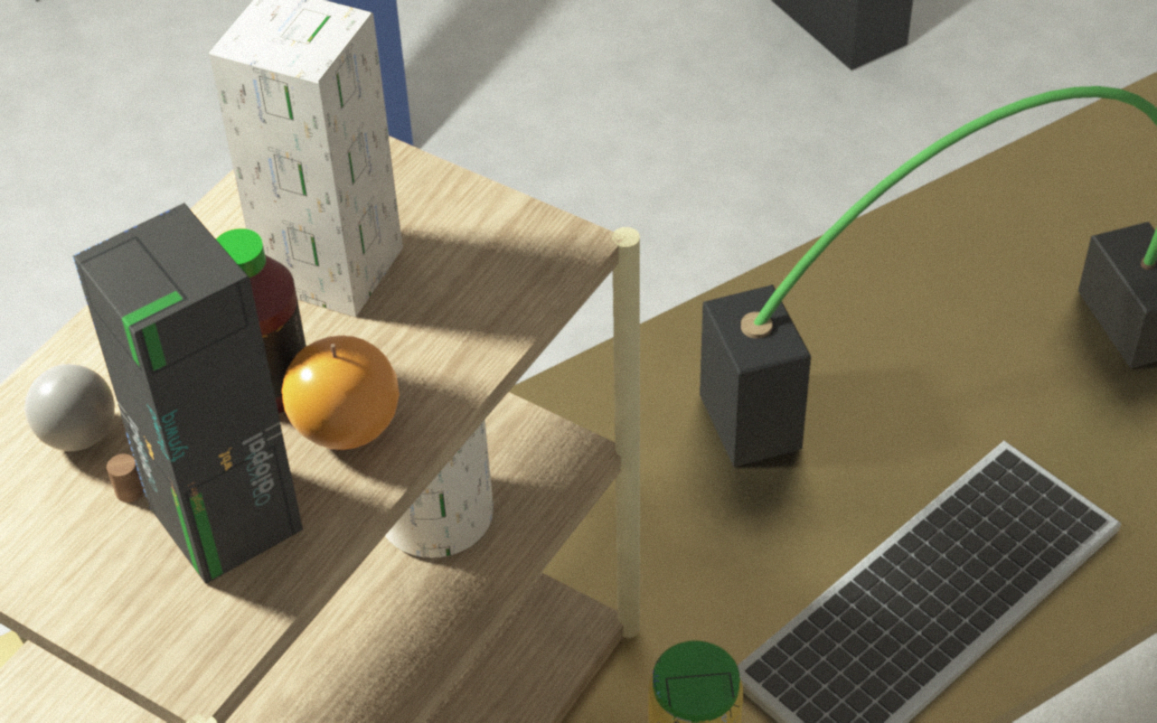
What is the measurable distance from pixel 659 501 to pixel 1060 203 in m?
0.562

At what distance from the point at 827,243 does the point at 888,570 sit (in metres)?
0.286

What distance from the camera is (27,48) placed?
3416 mm

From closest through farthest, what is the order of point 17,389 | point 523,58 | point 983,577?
point 17,389, point 983,577, point 523,58

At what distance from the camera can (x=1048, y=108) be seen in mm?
3248

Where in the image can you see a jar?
(695,685)

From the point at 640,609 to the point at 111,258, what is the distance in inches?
30.67

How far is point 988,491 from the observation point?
1742mm

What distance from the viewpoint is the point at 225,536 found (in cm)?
112.6

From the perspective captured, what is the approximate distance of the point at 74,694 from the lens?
1.359 m

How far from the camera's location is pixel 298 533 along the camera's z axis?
1166 mm

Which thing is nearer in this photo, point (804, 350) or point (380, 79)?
point (380, 79)

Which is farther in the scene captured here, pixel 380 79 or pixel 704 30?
pixel 704 30

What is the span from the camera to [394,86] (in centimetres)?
308.6

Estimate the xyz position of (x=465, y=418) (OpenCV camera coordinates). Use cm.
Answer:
(-7.0, 3.6, 122.2)

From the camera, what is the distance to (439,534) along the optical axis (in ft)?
4.602

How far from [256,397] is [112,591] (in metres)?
0.166

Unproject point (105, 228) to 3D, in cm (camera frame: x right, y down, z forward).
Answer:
(-74.9, -21.1, 311.3)
